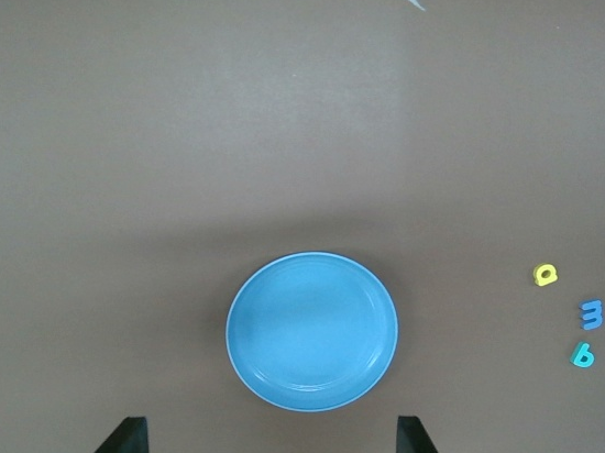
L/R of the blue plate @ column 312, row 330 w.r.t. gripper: right
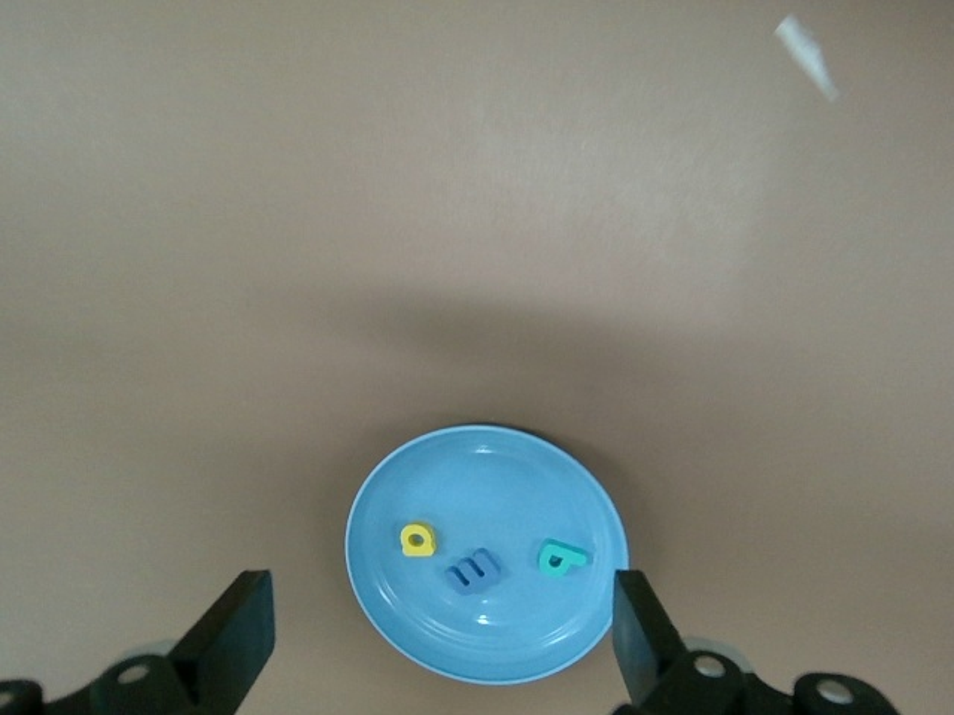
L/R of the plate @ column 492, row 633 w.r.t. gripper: right
